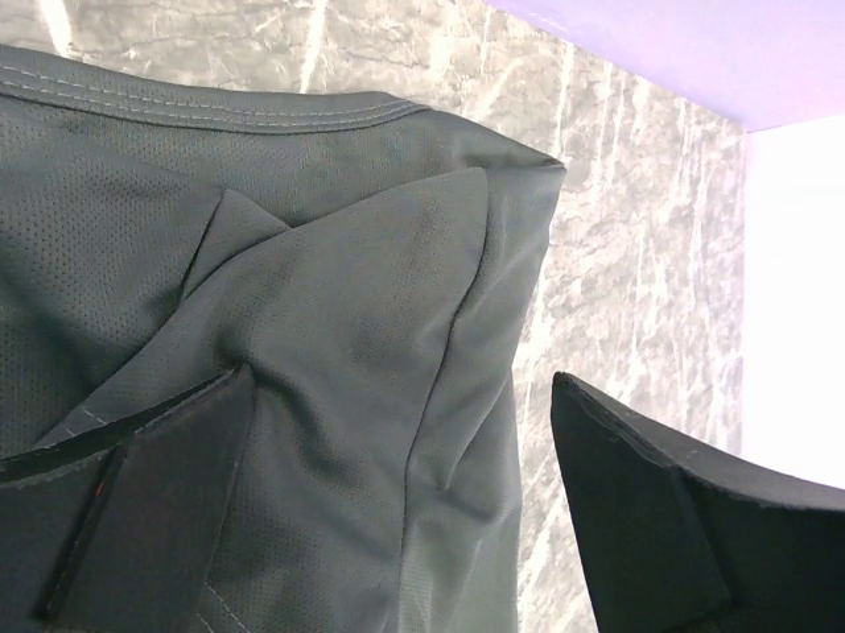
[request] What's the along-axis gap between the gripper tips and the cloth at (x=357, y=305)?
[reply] About 25 mm
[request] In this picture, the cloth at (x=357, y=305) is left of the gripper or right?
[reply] Left
